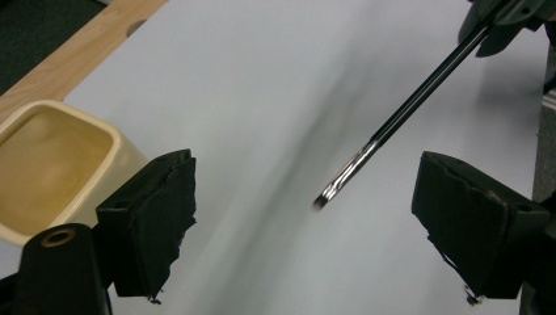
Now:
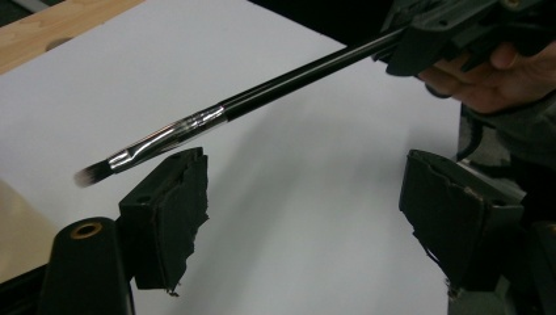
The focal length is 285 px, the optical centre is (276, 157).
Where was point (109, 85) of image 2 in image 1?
[183, 61]
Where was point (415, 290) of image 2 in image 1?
hidden
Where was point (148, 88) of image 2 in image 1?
[216, 59]
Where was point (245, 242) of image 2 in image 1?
[319, 192]
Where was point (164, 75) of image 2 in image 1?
[228, 44]
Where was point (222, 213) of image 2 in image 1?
[295, 167]
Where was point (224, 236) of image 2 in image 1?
[300, 188]
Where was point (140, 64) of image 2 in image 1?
[206, 37]
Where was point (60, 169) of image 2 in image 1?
[159, 138]
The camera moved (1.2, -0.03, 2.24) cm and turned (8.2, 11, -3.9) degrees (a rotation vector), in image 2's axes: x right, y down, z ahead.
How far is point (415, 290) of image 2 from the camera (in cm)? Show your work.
Same point in image 1: hidden, so can't triangulate
Depth: about 26.1 cm
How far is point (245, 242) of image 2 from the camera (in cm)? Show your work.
Same point in image 1: (319, 192)
Lens distortion: small
With the camera's turn undone = (319, 192) rotated by (-8.2, -11, 3.9) degrees = (260, 235)
Disparity in x = 260 - 245 = 15 px
Pixels from centre = 260 - 276 = -16 px
Depth = (focal length * move right - pixels from centre * move ahead) / disparity = (285 * 1.2 - (-16) * 2.24) / 15 = (342 - (-35.84)) / 15 = 377.84 / 15 = 25.2 cm
